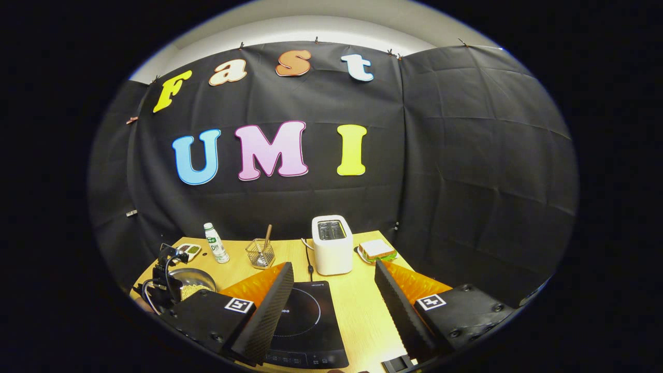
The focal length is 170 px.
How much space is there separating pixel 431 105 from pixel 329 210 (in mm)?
973

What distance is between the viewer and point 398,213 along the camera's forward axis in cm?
109.6

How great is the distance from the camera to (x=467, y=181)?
25.37 inches

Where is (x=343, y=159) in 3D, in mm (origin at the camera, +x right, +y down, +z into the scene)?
(64, -195, 913)

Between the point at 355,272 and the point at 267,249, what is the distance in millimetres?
344

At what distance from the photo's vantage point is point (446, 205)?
767 mm

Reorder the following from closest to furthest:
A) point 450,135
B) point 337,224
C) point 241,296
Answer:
point 241,296 → point 337,224 → point 450,135

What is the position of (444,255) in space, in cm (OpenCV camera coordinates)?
(66.6, 43.8, 75.4)

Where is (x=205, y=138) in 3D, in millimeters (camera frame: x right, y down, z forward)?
(-696, -328, 674)

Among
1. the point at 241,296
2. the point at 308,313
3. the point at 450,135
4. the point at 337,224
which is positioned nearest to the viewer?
the point at 241,296

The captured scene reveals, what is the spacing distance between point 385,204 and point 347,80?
0.94 meters

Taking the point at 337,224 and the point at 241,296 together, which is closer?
the point at 241,296

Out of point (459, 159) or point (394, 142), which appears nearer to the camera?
point (459, 159)

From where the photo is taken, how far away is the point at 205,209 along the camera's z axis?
2.473 feet

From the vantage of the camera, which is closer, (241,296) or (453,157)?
(241,296)

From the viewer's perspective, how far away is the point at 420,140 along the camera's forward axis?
0.88 metres

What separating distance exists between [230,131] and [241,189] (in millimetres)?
367

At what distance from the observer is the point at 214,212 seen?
776mm

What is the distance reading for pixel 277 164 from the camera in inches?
32.61

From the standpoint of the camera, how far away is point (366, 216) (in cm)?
102.7

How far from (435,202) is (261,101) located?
1.17 metres

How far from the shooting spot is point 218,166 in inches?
29.04

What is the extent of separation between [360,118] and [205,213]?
111.1cm
